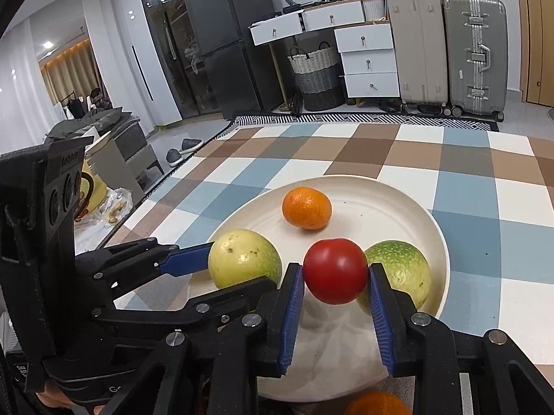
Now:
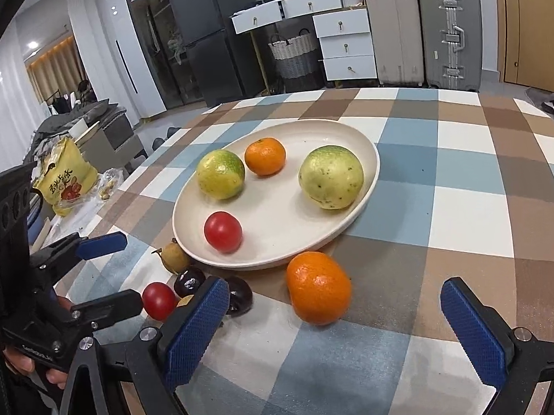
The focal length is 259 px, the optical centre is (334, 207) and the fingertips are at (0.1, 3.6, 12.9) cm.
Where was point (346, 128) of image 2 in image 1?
[401, 195]
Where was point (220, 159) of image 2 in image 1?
[242, 245]
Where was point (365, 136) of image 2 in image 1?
[426, 212]
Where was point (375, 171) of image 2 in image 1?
[446, 273]
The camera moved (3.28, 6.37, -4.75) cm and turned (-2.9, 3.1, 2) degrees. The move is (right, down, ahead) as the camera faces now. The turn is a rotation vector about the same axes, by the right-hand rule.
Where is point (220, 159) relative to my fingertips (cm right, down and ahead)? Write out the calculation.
In image 1: (242, 245)
Lens distortion: too large to triangulate
Estimated depth ≈ 24.4 cm
Right of the camera ≈ -11.7 cm
Down from the camera ≈ -4.9 cm
From the fingertips = (right, down, depth) - fingertips = (-11.7, -4.9, 24.4) - (0.1, 3.6, 12.9) = (-11.8, -8.5, 11.5) cm
Would closing now pinch that exact spot? no
